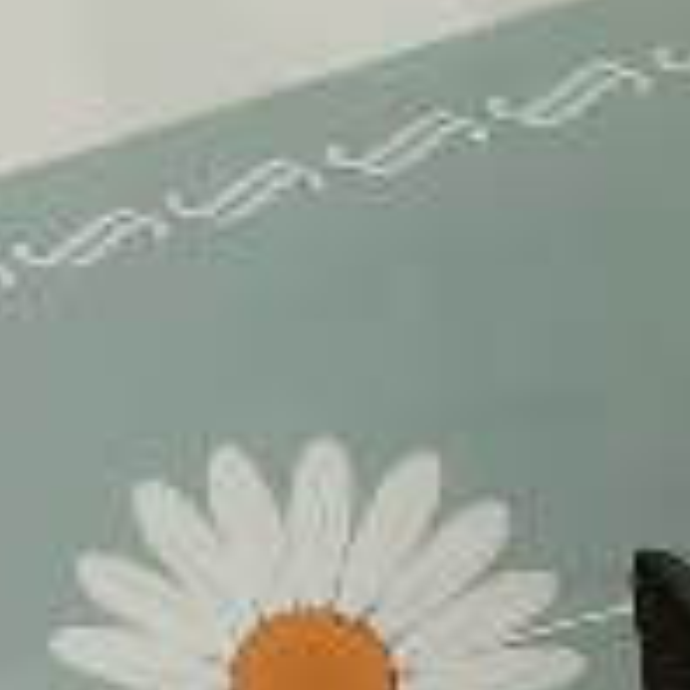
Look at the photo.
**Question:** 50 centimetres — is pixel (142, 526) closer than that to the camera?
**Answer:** Yes.

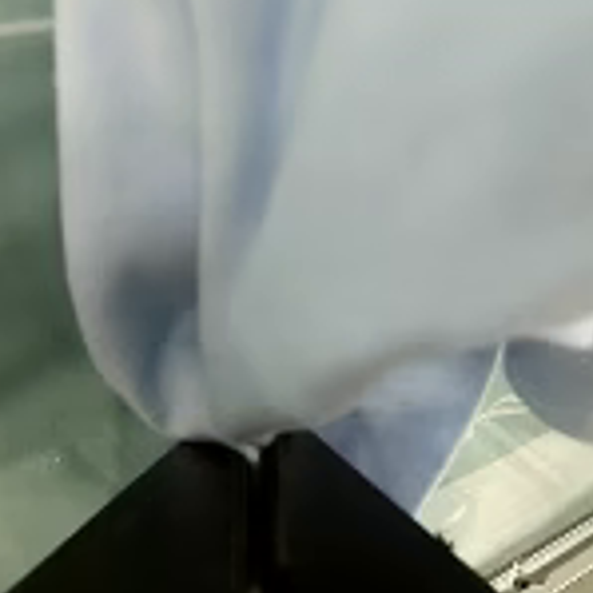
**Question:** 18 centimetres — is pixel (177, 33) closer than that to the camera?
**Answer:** Yes.

